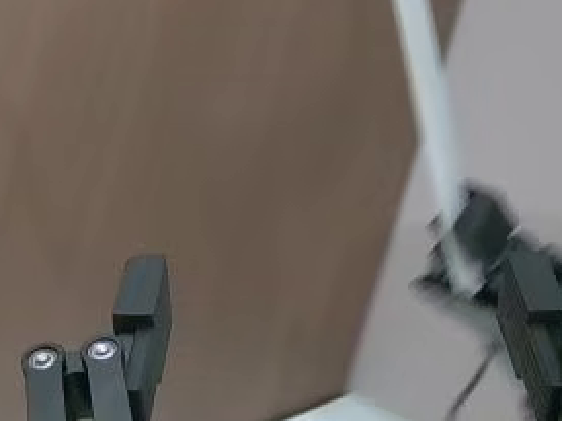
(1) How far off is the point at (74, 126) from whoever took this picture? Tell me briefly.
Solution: Somewhere near 45.6 cm.
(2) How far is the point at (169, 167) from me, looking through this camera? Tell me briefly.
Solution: Estimated at 53.6 cm.
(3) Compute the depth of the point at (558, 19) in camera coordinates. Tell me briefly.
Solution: Depth: 76.6 cm.
